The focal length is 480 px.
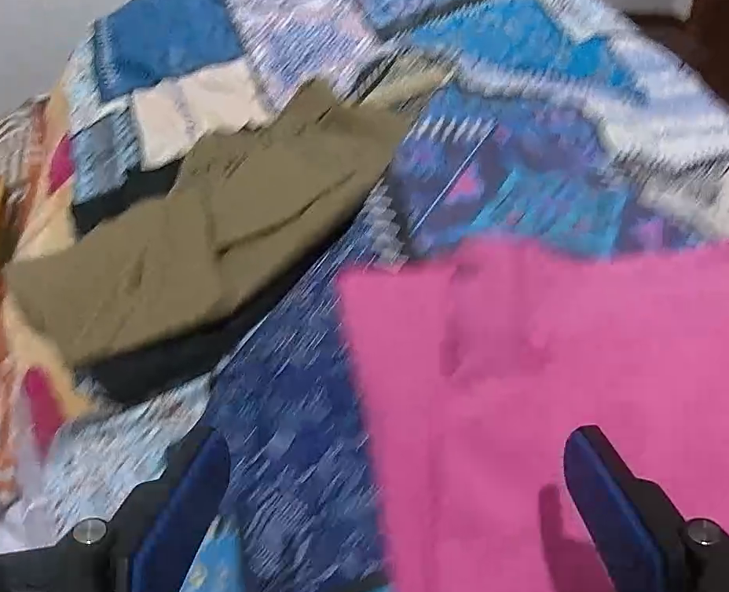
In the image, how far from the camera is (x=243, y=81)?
551mm

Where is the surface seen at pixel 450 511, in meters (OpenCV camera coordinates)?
(0.029, 0.076, 0.155)

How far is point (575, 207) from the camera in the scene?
277mm

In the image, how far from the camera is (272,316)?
312 mm

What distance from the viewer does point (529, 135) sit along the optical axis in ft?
1.152

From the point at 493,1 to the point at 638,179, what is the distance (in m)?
0.376

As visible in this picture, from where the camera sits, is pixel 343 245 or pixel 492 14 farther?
pixel 492 14

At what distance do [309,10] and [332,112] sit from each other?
0.302 metres

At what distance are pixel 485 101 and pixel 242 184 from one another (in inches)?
8.26

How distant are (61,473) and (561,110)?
1.593 ft

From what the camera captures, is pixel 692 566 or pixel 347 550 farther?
pixel 347 550

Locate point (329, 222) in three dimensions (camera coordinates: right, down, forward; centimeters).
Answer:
(-2.5, -5.1, 33.5)

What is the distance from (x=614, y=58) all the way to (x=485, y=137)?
0.301 metres

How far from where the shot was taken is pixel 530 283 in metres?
0.208

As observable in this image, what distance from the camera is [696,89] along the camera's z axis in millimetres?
444

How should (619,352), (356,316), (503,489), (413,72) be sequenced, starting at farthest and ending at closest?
(413,72), (356,316), (619,352), (503,489)

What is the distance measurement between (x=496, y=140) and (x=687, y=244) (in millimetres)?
158

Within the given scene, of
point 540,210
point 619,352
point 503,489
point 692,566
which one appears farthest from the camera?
point 540,210

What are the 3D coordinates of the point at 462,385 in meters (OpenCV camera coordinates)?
(0.037, 0.035, 0.181)

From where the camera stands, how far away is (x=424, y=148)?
31.7 centimetres

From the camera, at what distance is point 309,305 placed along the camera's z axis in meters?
0.265

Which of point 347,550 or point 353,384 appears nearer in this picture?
point 347,550

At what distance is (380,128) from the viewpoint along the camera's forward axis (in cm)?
37.3
